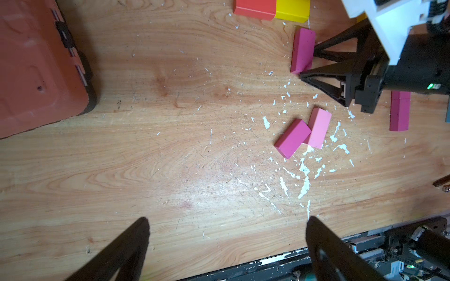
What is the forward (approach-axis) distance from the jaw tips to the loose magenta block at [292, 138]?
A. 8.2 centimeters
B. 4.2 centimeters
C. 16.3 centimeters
C.
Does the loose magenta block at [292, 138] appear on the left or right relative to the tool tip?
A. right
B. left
A.
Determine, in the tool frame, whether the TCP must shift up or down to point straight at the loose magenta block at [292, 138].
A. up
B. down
B.
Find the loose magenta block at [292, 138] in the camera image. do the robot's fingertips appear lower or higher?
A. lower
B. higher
A.
